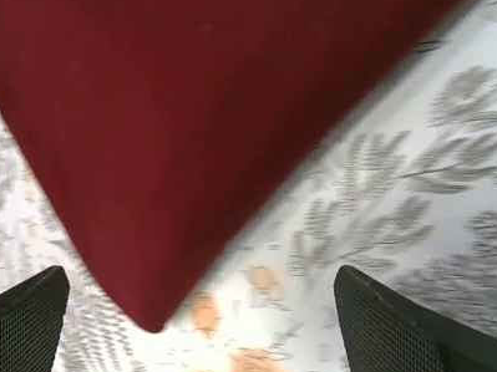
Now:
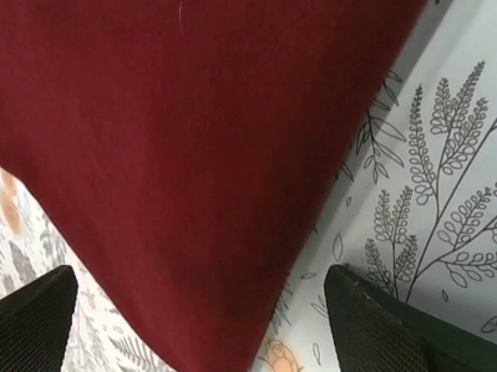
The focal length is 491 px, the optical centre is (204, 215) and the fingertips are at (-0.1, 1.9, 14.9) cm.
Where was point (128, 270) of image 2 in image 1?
[92, 213]
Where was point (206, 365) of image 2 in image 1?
[143, 303]
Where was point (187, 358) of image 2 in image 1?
[128, 295]
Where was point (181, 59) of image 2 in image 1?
[193, 63]
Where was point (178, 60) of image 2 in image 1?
[190, 63]
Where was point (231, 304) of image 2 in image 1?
[179, 258]
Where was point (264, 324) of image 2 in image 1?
[197, 279]
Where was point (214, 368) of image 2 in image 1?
[149, 307]
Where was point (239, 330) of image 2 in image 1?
[182, 280]
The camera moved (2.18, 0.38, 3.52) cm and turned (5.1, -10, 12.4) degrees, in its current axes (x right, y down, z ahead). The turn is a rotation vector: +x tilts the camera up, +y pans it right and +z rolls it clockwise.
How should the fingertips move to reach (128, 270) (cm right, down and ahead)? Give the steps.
Match in image 1: (92, 213)
Lens distortion: small
With the camera's turn undone = (92, 213) rotated by (-5.1, 10, -12.4) degrees = (185, 271)
Disparity in x = 185 - 128 = 57 px
Pixels from centre = 185 - 204 = -19 px
Depth = (focal length × move right - pixels from centre × move ahead) / disparity = (491 × 2.18 - (-19) × 3.52) / 57 = (1070.38 - (-66.88)) / 57 = 1137.26 / 57 = 20.0 cm
Right of the camera = (x - centre x) × depth / focal length = (128 - 204) × 20.0 / 491 = -3.1 cm
Down from the camera = (y - centre y) × depth / focal length = (270 - 215) × 20.0 / 491 = 2.2 cm
From the fingertips = (right, down, depth) - fingertips = (-3.1, 2.2, 20.0) - (-0.1, 1.9, 14.9) = (-3.0, 0.3, 5.1) cm
Between the fingers? no
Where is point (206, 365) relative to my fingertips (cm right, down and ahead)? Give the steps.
Match in image 1: (143, 303)
Lens distortion: small
With the camera's turn undone = (143, 303) rotated by (-5.1, 10, -12.4) degrees = (254, 350)
Disparity in x = 254 - 206 = 48 px
Pixels from centre = 254 - 204 = 50 px
Depth = (focal length × move right - pixels from centre × move ahead) / disparity = (491 × 2.18 - 50 × 3.52) / 48 = (1070.38 - 176) / 48 = 894.38 / 48 = 18.6 cm
Right of the camera = (x - centre x) × depth / focal length = (206 - 204) × 18.6 / 491 = 0.1 cm
Down from the camera = (y - centre y) × depth / focal length = (365 - 215) × 18.6 / 491 = 5.7 cm
From the fingertips = (right, down, depth) - fingertips = (0.1, 5.7, 18.6) - (-0.1, 1.9, 14.9) = (0.2, 3.8, 3.7) cm
Between the fingers? no
